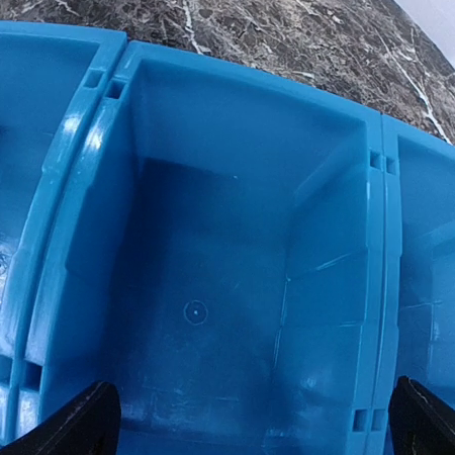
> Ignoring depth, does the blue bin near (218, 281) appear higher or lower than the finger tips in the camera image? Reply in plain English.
In the camera image, the blue bin near (218, 281) appears higher than the finger tips.
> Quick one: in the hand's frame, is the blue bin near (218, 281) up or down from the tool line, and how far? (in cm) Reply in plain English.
In the tool frame, the vertical correction needed to align with the blue bin near (218, 281) is 5.4 cm down.
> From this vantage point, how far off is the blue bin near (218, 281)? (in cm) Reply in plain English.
Relative to the camera, the blue bin near (218, 281) sits at a depth of 24.9 cm.
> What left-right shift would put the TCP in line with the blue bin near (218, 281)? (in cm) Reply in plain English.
The lateral offset of the blue bin near (218, 281) from the gripper fingertips is 2.6 cm to the left.
